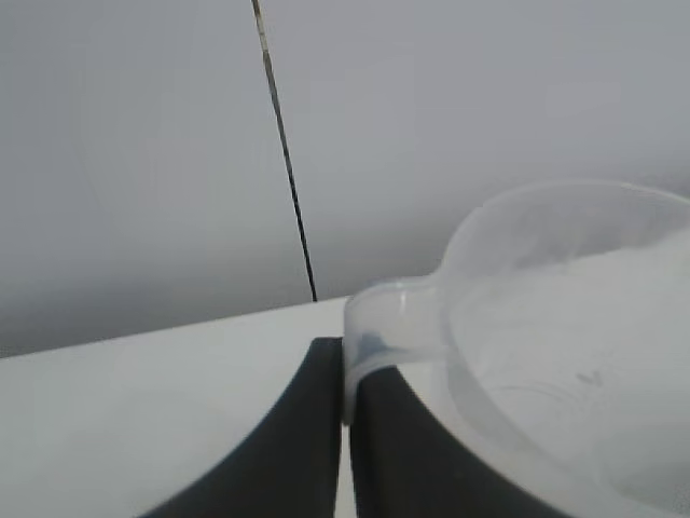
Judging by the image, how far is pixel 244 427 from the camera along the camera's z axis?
0.371 meters

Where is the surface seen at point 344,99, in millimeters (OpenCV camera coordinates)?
(-6, -125, 482)

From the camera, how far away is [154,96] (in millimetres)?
465

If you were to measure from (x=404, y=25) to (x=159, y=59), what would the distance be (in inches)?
7.81

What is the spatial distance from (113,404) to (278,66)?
291 mm

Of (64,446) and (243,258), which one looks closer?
(64,446)

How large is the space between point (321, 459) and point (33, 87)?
1.557ft

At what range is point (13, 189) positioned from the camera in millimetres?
491

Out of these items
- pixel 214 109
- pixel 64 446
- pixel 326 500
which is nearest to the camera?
pixel 326 500

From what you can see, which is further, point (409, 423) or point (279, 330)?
point (279, 330)

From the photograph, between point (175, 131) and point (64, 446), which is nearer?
point (64, 446)

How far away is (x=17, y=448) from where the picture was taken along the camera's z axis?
15.13 inches

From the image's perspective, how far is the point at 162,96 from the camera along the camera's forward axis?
1.529 feet

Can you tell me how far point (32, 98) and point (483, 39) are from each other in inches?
14.45

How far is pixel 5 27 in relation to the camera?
1.380 feet

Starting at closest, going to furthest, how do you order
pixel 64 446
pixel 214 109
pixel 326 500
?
pixel 326 500
pixel 64 446
pixel 214 109

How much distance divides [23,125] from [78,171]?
5.4 cm

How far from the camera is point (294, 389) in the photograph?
95 millimetres

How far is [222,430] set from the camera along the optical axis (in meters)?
0.370

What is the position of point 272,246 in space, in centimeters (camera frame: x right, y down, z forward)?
(-8.0, 0.2, 56.0)

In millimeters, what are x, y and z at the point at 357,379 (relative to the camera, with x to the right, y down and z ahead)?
(1, 25, 103)

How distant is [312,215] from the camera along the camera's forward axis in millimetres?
546

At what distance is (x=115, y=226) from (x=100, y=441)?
215 millimetres
